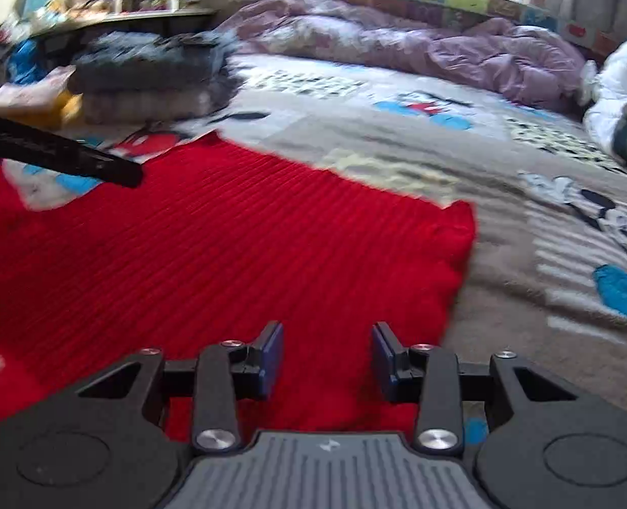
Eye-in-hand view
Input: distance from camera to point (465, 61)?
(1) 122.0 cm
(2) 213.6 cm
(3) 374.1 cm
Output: (1) 122.0 cm
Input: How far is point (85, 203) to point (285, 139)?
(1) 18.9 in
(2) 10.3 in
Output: (2) 10.3 in
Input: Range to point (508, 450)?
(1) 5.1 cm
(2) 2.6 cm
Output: (1) 5.1 cm
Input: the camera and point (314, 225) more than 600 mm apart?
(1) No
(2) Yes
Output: (1) No
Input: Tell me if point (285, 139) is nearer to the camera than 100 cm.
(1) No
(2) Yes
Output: (2) Yes
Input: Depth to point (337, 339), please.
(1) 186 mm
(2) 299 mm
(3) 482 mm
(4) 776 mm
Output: (1) 186 mm
